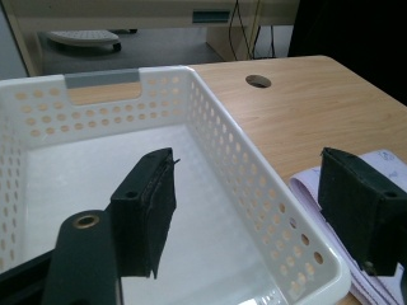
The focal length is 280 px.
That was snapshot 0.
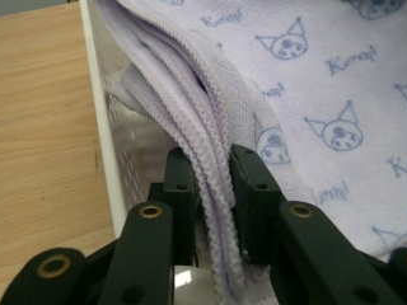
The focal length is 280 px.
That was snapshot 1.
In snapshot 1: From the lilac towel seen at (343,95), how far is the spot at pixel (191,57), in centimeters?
That's roughly 10.7 cm.
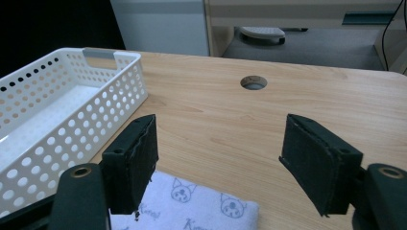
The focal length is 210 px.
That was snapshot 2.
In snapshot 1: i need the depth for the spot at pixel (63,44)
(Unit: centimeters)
31.3 cm.
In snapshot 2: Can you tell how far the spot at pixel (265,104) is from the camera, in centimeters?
I'd estimate 33.9 cm.
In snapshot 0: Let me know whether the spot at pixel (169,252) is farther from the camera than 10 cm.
yes
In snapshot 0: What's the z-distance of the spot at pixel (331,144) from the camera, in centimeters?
39.1 cm.
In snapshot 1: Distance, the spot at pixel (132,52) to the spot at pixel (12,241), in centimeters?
Estimated: 16.5 cm.
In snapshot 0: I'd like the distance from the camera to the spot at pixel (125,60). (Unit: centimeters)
171.4 cm or so.
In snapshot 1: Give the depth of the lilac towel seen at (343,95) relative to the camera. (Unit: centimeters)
It's roughly 17.0 cm from the lens.
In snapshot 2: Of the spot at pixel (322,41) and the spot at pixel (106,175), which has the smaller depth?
The spot at pixel (106,175) is nearer the lens.
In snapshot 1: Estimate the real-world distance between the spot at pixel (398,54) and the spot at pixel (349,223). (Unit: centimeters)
About 10.7 cm.
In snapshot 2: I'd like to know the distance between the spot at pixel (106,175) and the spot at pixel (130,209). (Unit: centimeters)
Just about 1.4 cm.
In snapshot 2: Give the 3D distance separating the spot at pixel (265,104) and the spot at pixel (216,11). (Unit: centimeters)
About 118.3 cm, straight-line.
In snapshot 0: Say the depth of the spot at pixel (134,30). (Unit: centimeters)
Approximately 204.6 cm.
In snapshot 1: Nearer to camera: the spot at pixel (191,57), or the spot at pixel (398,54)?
The spot at pixel (191,57) is closer.
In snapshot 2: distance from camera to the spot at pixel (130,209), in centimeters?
Estimated at 7.1 cm.
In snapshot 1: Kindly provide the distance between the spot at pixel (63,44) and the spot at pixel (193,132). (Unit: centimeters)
Somewhere around 30.0 cm.
